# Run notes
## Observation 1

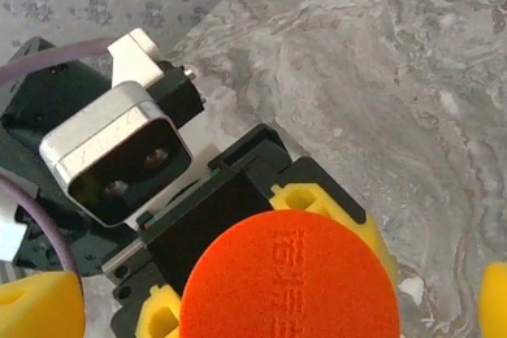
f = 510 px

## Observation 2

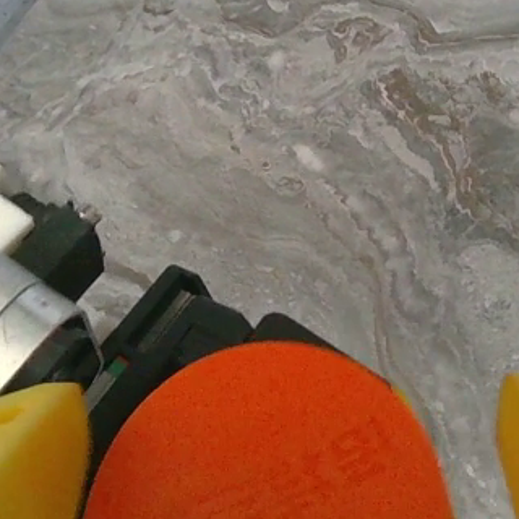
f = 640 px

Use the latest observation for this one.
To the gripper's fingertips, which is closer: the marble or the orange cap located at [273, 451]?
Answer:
The orange cap
